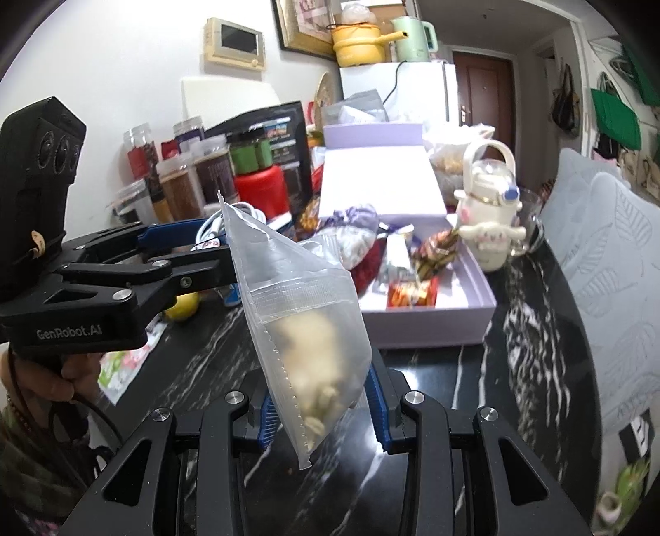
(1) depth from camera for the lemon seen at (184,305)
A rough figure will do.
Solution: 33 centimeters
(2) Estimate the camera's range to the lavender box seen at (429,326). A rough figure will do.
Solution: 25 centimeters
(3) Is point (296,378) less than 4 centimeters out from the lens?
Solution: no
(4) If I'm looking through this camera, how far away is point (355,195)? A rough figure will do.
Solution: 44 centimeters
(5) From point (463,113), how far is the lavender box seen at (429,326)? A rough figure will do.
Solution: 393 centimeters
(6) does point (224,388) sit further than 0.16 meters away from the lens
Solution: yes
